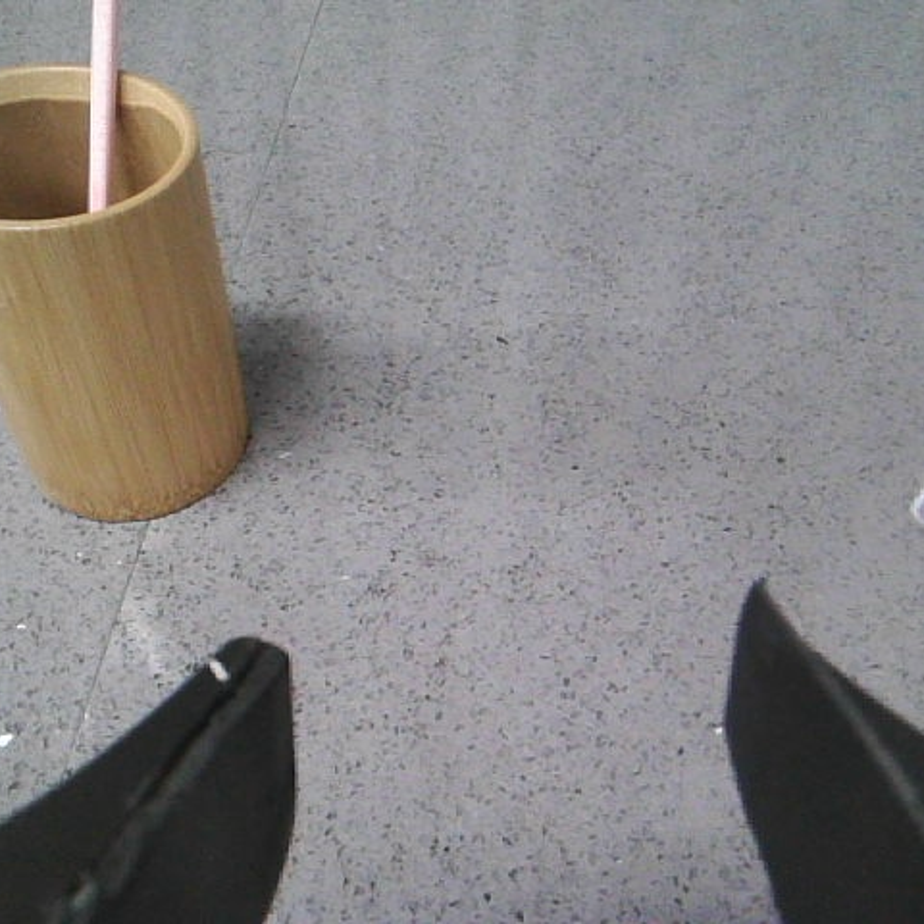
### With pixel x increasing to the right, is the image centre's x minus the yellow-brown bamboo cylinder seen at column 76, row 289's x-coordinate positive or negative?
positive

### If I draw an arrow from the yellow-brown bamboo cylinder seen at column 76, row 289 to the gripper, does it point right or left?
right

